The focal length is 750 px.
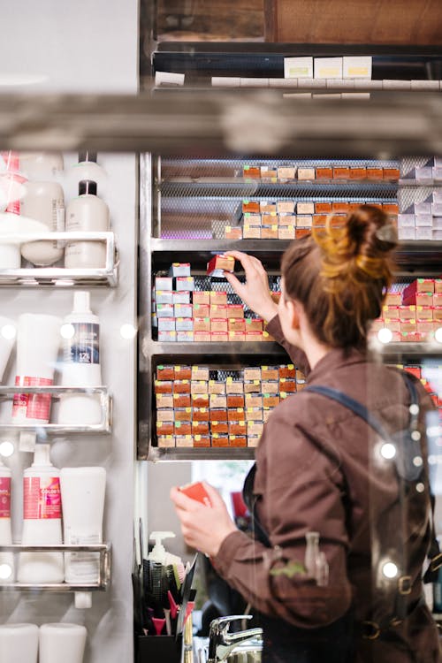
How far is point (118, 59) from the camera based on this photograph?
173cm

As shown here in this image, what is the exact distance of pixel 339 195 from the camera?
1887 millimetres

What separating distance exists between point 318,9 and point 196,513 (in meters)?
1.82

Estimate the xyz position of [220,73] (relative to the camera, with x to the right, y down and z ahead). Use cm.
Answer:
(0, -69, 200)

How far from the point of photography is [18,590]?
1272 mm

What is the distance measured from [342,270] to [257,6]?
59.9 inches

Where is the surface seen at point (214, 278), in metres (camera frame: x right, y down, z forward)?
(-0.02, -0.14, 2.03)

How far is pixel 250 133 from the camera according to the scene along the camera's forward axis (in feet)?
1.91

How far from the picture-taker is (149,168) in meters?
0.93

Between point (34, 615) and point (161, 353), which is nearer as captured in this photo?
point (34, 615)

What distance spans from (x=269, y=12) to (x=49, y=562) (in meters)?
1.58

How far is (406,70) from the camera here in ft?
6.62

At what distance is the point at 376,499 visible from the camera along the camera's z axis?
72 cm

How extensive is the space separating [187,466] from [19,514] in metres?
0.63

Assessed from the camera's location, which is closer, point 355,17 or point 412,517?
point 412,517

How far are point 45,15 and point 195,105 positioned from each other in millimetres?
1388

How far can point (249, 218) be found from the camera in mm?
2027

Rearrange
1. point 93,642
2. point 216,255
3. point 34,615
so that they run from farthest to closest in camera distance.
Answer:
point 216,255
point 93,642
point 34,615

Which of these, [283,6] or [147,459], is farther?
[283,6]

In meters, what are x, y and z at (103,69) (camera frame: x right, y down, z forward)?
(-0.27, -0.59, 1.70)

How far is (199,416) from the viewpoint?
2078 mm

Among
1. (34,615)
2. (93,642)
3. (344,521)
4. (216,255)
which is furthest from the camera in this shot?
(216,255)

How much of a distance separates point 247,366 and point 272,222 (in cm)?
39
